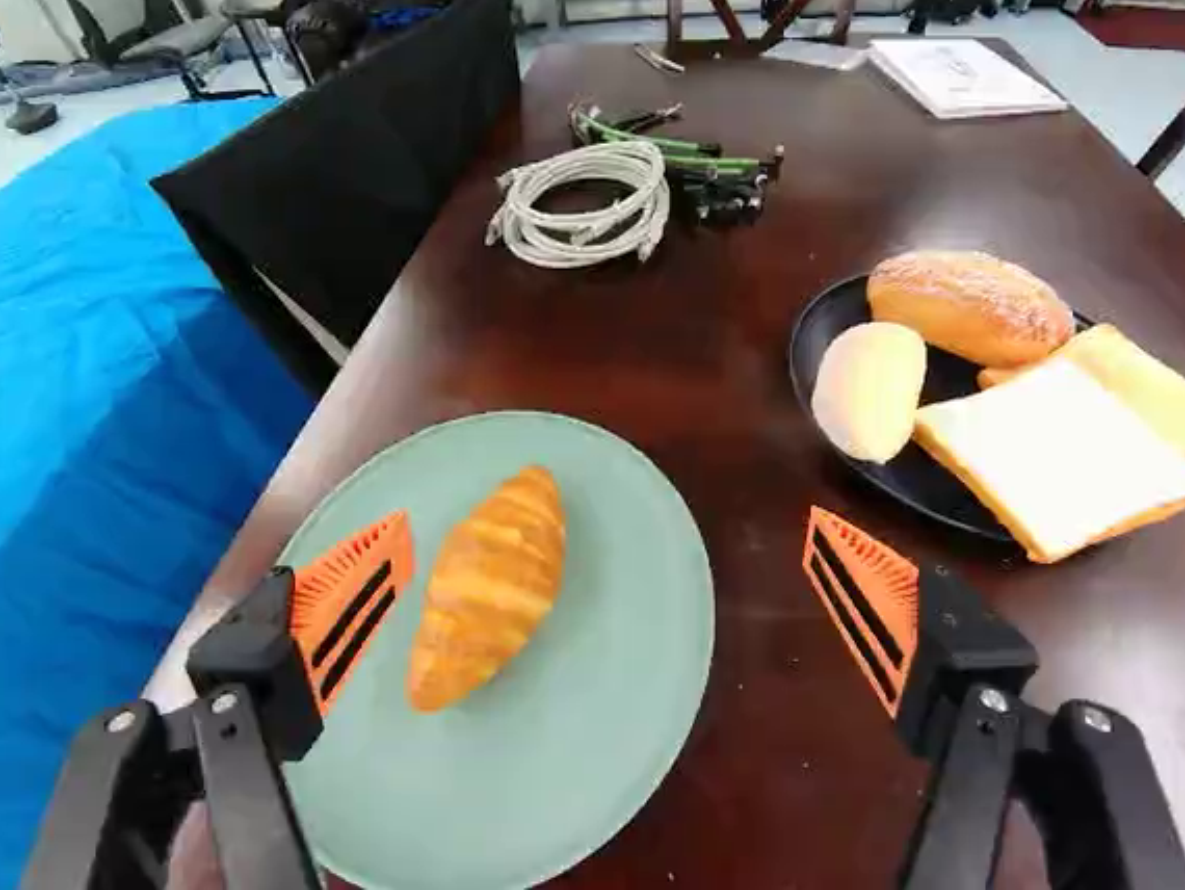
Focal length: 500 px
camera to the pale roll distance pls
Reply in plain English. The estimated depth of the pale roll from the camera is 31.0 cm.
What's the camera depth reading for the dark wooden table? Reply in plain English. In this image, the depth of the dark wooden table is roughly 38.9 cm.
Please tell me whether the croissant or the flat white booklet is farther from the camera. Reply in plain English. Of the croissant and the flat white booklet, the more remote from the camera is the flat white booklet.
